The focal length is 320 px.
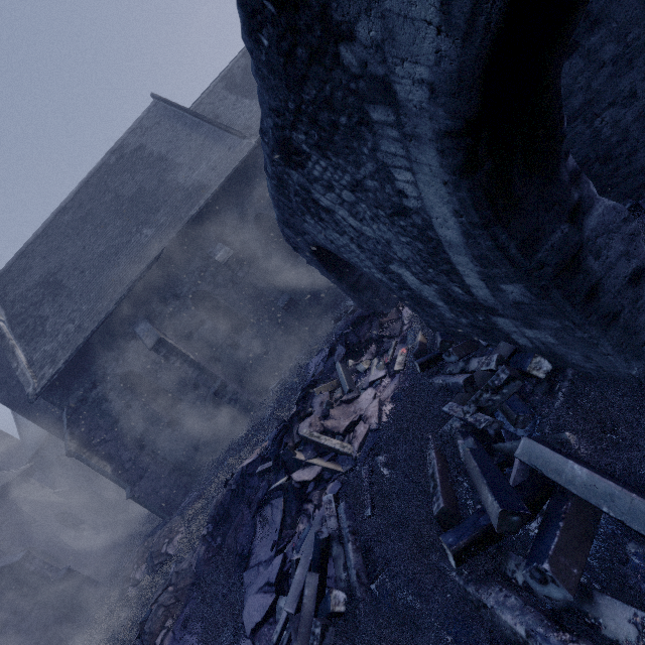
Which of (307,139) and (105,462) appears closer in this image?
(307,139)

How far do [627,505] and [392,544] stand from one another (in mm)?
2377

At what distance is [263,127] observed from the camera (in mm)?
3557

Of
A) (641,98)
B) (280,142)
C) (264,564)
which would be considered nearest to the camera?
(280,142)

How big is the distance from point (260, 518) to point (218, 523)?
6.92ft

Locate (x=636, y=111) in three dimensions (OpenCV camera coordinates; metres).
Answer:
(3.95, -2.66, 4.06)

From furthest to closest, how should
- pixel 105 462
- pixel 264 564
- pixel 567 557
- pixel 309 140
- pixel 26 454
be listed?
pixel 26 454
pixel 105 462
pixel 264 564
pixel 309 140
pixel 567 557

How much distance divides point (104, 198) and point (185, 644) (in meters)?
16.9

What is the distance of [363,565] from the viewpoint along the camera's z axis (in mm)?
3896

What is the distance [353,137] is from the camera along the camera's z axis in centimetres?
248

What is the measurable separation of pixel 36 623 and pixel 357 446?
59.0ft

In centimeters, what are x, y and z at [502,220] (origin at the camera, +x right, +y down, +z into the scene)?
(128, -73, 229)

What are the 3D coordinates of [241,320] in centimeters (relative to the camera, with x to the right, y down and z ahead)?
(-365, -7, 1449)

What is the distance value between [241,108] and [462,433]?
1705 cm

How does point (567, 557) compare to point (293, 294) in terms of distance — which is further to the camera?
point (293, 294)

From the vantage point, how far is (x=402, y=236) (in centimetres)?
339

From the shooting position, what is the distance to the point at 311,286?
1472 centimetres

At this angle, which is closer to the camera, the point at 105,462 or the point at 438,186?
the point at 438,186

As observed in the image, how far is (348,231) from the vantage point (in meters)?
4.39

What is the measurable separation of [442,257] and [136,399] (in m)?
14.0

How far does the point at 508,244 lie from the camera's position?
236 cm

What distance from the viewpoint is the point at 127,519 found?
20.8 meters

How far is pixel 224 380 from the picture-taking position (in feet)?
42.3
